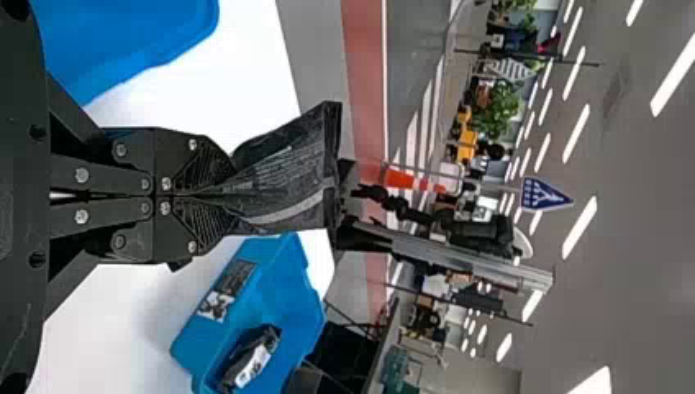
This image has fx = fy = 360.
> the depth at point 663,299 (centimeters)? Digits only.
295.9
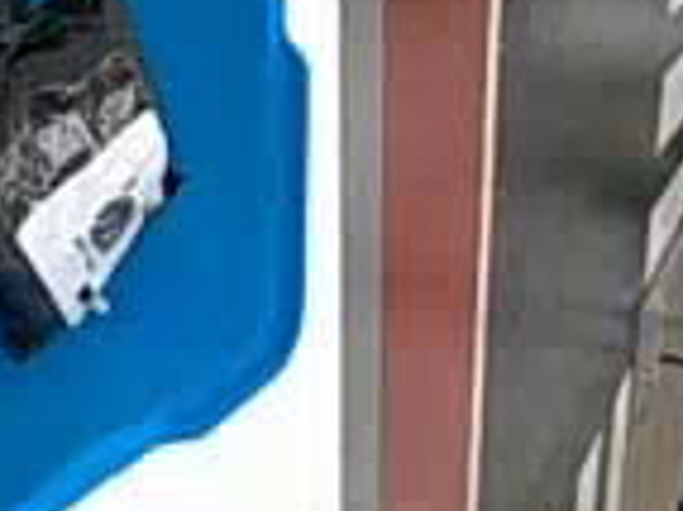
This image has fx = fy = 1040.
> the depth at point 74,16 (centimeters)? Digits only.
28.0
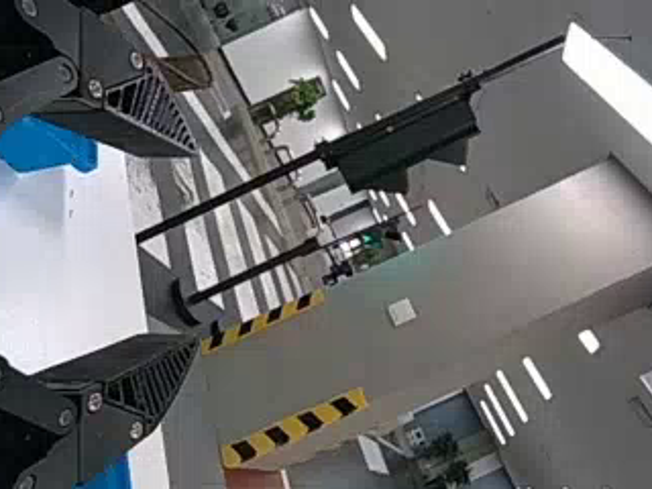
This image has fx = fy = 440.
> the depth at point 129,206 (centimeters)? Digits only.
74.7
